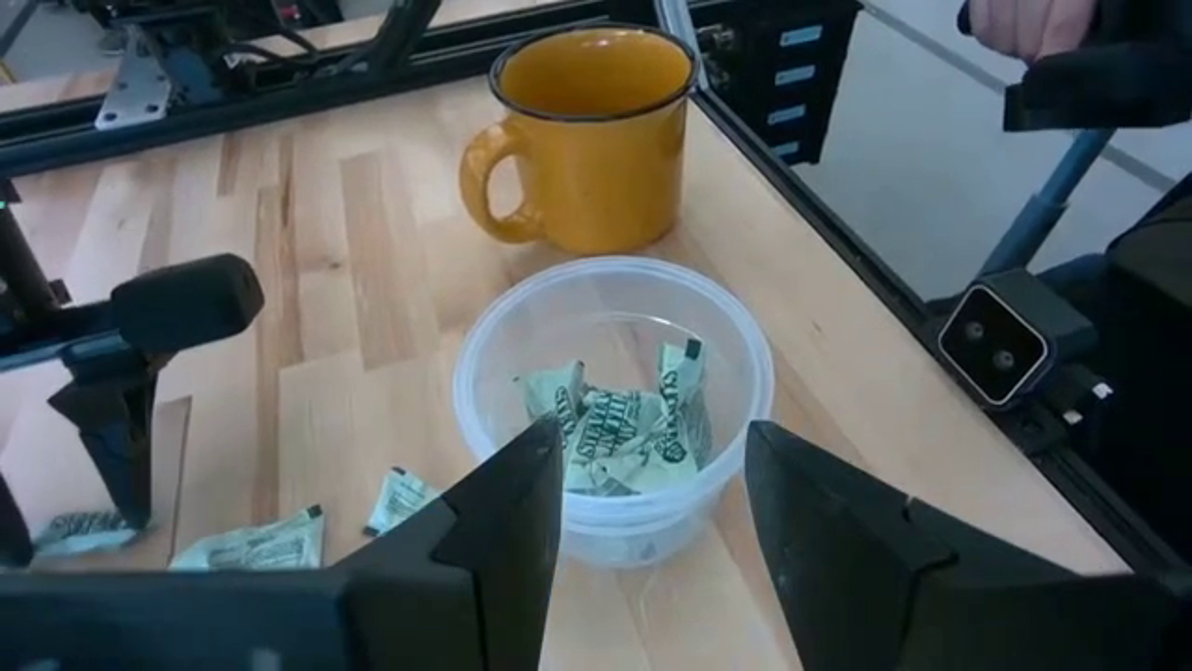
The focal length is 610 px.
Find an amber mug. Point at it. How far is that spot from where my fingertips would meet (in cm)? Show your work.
Where the fingertips would meet: at (657, 447), depth: about 11.0 cm
Amber mug: at (589, 84), depth: about 35.8 cm
Ahead = object depth - fingertip depth = 35.8 - 11.0 = 24.8 cm
Right of the fingertips: about -1.7 cm
Down from the fingertips: about -17.2 cm
Distance = sqrt(ahead^2 + right^2 + down^2) = sqrt(24.8^2 + (-1.7)^2 + (-17.2)^2) = 30.2 cm
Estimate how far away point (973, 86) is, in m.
2.02
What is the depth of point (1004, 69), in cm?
205.8
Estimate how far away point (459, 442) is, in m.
0.28
